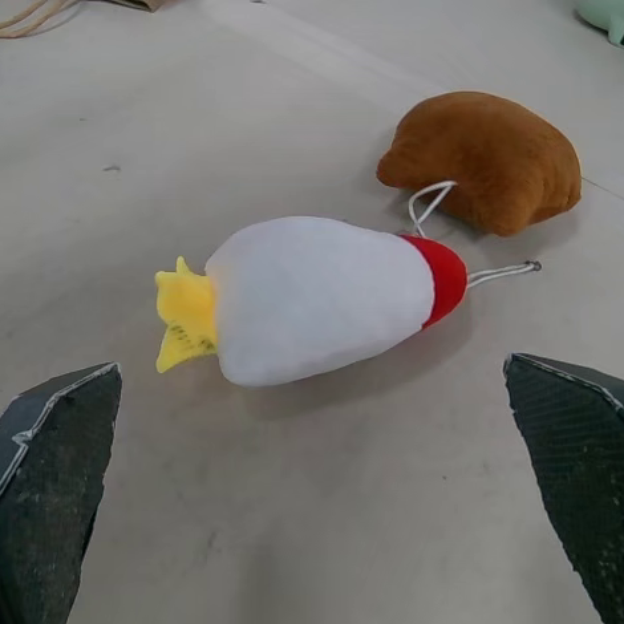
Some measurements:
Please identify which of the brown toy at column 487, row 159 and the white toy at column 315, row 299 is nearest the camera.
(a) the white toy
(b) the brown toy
a
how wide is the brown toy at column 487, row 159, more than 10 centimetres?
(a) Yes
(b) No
b
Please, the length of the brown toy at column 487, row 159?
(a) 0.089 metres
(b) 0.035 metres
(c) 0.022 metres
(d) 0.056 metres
a
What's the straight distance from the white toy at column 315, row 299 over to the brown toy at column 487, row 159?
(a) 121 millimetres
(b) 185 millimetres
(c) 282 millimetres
a
